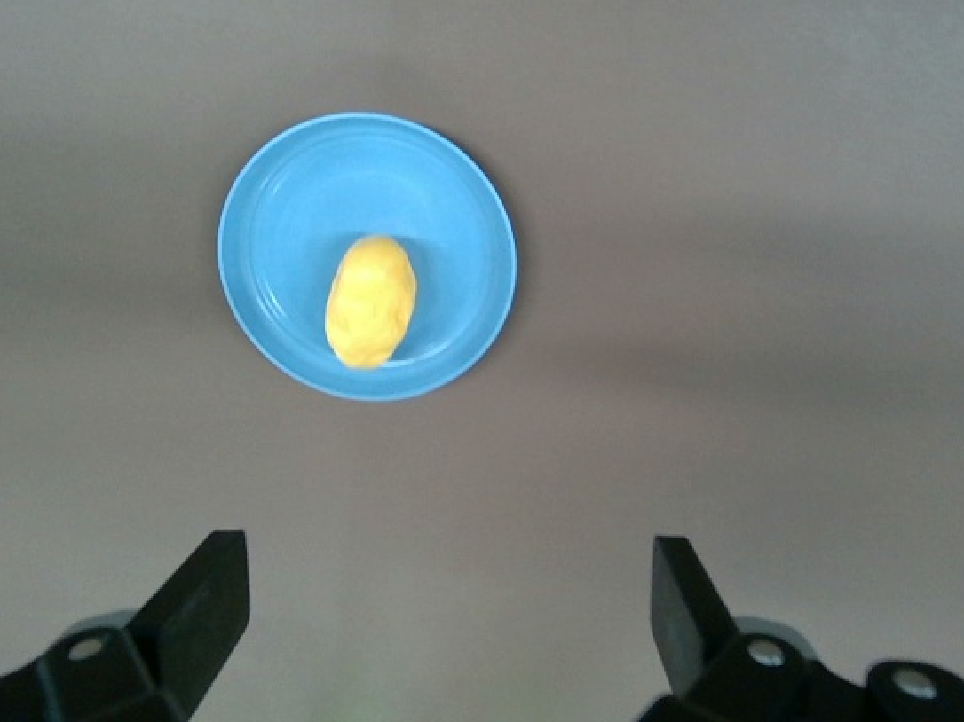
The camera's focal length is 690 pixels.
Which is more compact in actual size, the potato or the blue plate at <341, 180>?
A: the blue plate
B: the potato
B: the potato
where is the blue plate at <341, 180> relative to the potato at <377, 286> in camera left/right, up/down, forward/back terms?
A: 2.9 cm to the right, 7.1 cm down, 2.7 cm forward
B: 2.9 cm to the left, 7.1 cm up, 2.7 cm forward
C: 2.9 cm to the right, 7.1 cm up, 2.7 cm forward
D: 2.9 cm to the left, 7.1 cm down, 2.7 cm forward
B: 2.9 cm to the left, 7.1 cm up, 2.7 cm forward
